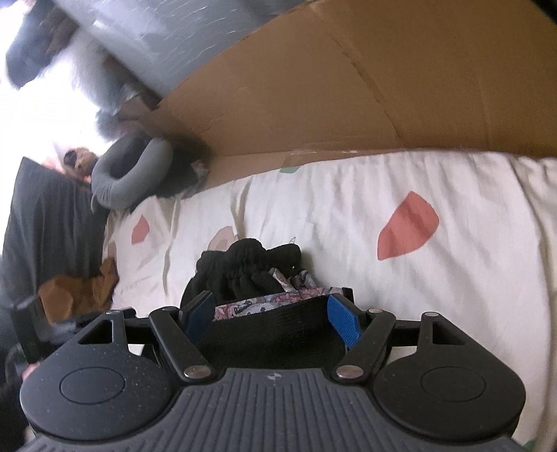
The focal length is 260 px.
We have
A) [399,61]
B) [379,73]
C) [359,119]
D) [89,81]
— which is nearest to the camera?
[399,61]

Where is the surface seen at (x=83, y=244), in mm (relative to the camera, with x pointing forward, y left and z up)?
(636, 592, -30)

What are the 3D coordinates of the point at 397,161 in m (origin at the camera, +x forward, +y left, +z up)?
(0.267, -0.143, 0.086)

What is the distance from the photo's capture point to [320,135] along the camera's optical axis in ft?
1.204

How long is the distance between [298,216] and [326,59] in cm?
19.5

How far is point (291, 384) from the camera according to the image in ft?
0.173

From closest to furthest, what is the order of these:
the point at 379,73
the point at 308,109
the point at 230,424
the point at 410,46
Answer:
the point at 230,424, the point at 410,46, the point at 379,73, the point at 308,109

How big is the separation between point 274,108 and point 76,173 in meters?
0.731

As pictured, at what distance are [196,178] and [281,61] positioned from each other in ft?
1.393

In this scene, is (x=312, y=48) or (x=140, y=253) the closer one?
(x=312, y=48)

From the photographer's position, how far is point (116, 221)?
25.80 inches

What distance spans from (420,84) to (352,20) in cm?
8.8

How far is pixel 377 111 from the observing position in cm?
25.7

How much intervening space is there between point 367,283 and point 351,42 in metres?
0.229

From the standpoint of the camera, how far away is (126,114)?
0.603m

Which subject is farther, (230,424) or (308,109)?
(308,109)

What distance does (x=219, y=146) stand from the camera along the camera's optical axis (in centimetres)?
60.8

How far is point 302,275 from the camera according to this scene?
251mm

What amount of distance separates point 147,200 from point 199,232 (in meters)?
0.229

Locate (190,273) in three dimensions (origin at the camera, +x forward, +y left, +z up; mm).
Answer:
(408, 138, -63)

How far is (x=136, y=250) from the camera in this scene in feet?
1.823

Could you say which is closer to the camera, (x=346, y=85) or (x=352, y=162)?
(x=346, y=85)

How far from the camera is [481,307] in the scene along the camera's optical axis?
0.478 feet
